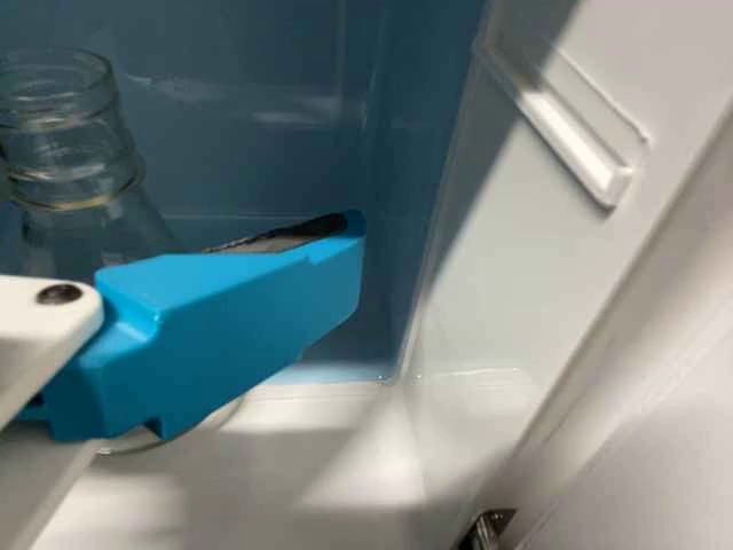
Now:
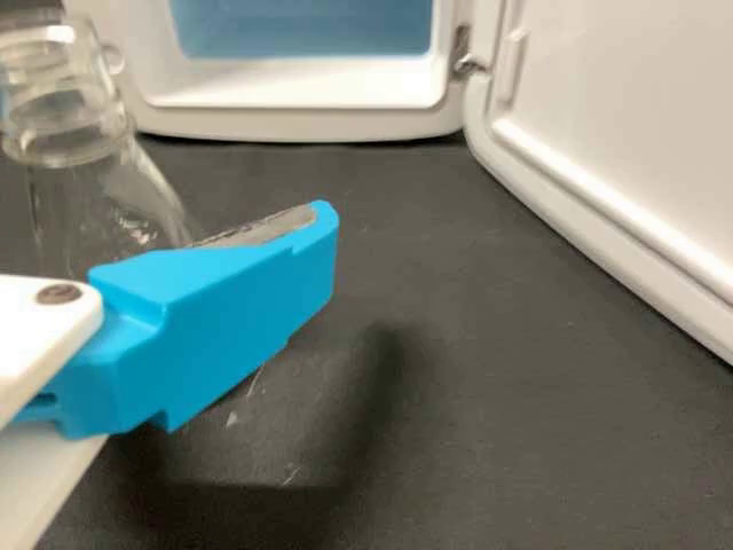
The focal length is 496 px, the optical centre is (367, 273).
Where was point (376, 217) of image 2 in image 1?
out of view
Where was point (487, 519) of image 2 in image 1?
out of view
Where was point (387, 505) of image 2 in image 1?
out of view
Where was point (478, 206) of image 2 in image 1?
out of view
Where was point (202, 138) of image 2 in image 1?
out of view
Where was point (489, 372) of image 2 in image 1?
out of view
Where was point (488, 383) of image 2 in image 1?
out of view
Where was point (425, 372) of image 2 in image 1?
out of view
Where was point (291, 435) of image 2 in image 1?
out of view
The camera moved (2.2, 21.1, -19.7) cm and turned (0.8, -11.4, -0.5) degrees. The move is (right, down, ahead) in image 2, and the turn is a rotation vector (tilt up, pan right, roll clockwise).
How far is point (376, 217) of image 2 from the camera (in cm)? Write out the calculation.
Same point in image 1: out of view, so can't triangulate
Depth by eye ≈ 26.8 cm
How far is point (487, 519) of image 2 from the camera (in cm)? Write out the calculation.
Same point in image 1: out of view, so can't triangulate
Depth by eye ≈ 14.0 cm
